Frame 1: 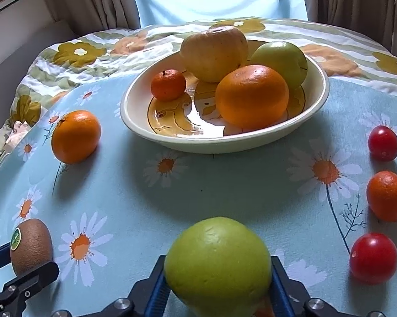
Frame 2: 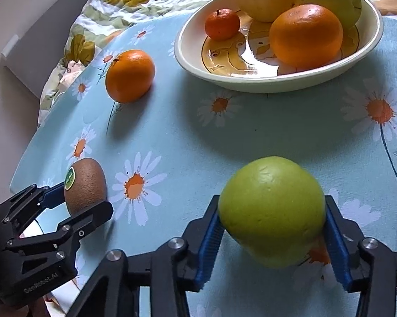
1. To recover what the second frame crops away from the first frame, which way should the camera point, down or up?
up
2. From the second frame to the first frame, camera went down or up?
up
